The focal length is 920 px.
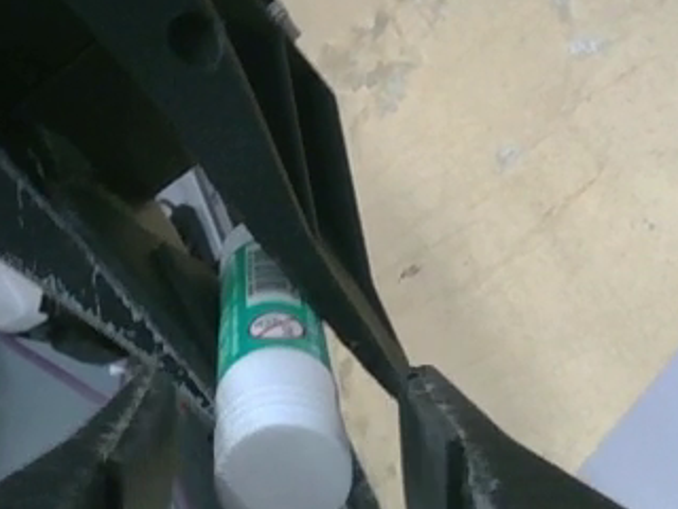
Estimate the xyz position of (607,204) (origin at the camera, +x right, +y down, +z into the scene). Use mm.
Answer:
(132, -24, 464)

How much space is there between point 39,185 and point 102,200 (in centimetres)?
2.1

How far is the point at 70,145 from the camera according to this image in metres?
0.18

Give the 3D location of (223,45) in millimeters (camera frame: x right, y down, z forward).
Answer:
(-19, -34, 150)

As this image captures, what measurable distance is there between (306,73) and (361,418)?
374 millimetres

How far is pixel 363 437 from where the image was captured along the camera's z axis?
21.54 inches

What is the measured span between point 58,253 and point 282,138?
0.05m

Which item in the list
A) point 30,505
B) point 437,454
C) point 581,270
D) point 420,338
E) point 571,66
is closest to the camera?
point 30,505

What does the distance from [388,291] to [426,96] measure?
0.12 m

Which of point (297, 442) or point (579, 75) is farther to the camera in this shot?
point (579, 75)

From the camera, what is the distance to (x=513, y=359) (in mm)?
483

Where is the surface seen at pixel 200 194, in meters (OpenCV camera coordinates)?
(-0.113, -0.048, 0.745)

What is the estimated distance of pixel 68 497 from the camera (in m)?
0.10

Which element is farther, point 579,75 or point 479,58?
point 479,58

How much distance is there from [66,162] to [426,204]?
0.39 metres

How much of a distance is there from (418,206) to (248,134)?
15.94 inches

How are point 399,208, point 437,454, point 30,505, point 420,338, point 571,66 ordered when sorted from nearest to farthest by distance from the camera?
1. point 30,505
2. point 437,454
3. point 571,66
4. point 420,338
5. point 399,208

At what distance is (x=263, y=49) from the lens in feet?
0.61

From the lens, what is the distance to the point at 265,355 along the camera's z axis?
0.497 feet

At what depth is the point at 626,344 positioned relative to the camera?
0.44m

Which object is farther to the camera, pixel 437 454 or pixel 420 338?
pixel 420 338

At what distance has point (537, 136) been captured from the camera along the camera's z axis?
50.4 centimetres

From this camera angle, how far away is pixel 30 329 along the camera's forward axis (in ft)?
1.91
